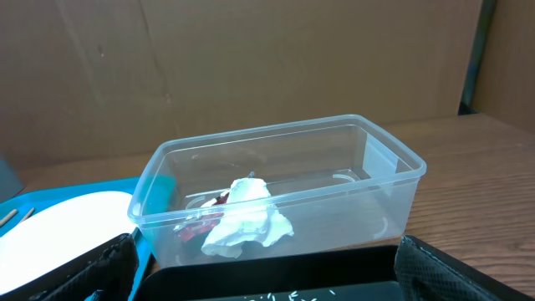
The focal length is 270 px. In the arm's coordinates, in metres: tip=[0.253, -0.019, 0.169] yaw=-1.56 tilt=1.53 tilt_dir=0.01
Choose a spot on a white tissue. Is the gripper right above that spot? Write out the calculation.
White tissue: at (255, 224)
Spot straight below the gripper: below the picture
Gap right in the picture ≈ -0.023 m
Gap up in the picture ≈ 0.151 m
Picture right, in the arm's axes = (cos(yaw), sin(yaw)) = (cos(-1.56), sin(-1.56)) = (0.011, -1.000)
Picture up, in the arm's axes = (-sin(yaw), cos(yaw)) = (1.000, 0.011)
Move = gap right × picture right + gap up × picture up = -0.023 × (0.011, -1.000) + 0.151 × (1.000, 0.011) = (0.151, 0.025) m
New position = tip + move = (0.253, -0.019) + (0.151, 0.025) = (0.404, 0.006) m
Distance to move = √(0.151² + 0.025²) = 0.153 m
Lined up (within 0.02 m)? 0.153 ≥ 0.02, so no
